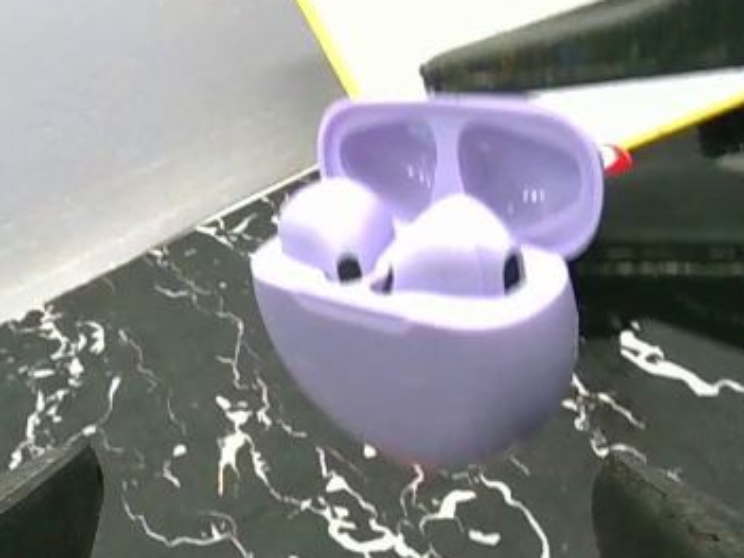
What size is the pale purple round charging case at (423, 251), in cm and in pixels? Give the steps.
Actual size ≈ 5.1 cm
Edge pixels: (388, 457), (450, 97)
Size in pixels = √((450 − 388)² + (457 − 97)²) = 365 px
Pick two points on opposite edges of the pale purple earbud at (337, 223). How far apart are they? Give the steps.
Actual size ≈ 1.3 cm
Edge pixels: (316, 266), (359, 183)
Size in pixels = √((359 − 316)² + (266 − 183)²) = 93 px
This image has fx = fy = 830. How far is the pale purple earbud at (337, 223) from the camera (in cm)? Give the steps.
Depth = focal length × actual size / size in pixels = 830 × 1.3 / 93 = 11.6 cm
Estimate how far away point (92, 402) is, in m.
0.42
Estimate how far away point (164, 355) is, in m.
0.44
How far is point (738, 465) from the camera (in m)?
0.29
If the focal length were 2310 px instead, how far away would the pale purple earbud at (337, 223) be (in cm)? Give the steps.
Depth = focal length × actual size / size in pixels = 2310 × 1.3 / 93 = 32.3 cm
